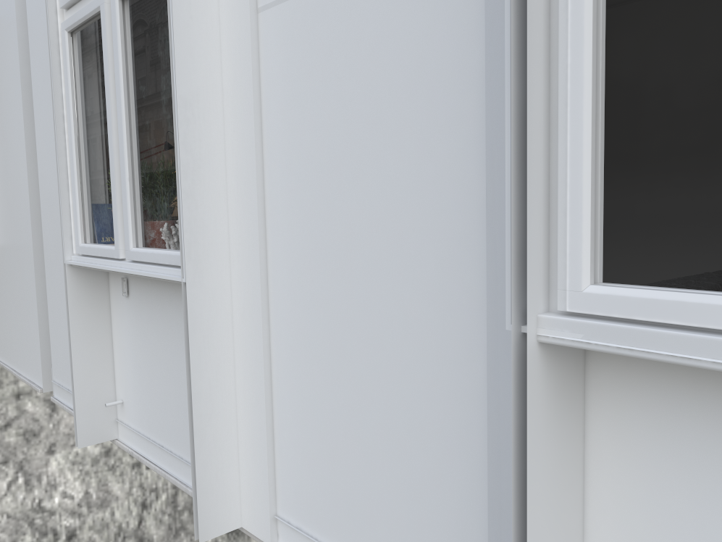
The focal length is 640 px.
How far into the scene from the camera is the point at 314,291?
168 cm

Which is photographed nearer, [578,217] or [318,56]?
[578,217]

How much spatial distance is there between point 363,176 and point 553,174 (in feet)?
1.91

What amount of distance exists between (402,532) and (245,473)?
2.13 ft

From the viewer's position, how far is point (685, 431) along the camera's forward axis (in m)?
1.00

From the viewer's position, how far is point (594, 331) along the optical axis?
3.09ft

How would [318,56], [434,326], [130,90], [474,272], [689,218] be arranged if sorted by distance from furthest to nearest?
1. [689,218]
2. [130,90]
3. [318,56]
4. [434,326]
5. [474,272]

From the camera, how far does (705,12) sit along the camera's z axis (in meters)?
5.25

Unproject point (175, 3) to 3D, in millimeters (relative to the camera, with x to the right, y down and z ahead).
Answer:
(-515, -742, 1779)

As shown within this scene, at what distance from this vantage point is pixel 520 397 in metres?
1.05

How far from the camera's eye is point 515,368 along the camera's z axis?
1.03m

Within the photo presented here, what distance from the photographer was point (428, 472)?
1430mm

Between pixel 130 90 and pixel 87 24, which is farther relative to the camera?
pixel 87 24

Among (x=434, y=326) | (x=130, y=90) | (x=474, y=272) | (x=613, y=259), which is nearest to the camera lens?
(x=474, y=272)

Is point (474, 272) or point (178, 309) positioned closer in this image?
point (474, 272)

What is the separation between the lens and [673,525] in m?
1.03

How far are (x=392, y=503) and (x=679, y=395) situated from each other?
0.76m

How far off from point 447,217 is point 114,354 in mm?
1986

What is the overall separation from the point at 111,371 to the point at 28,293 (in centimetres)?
130

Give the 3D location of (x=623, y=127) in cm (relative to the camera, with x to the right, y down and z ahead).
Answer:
(239, -131, 584)

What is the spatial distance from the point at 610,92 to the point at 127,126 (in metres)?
4.97

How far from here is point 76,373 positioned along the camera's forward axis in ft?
8.88

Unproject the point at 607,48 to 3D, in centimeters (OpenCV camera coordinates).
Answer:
(226, -204, 589)
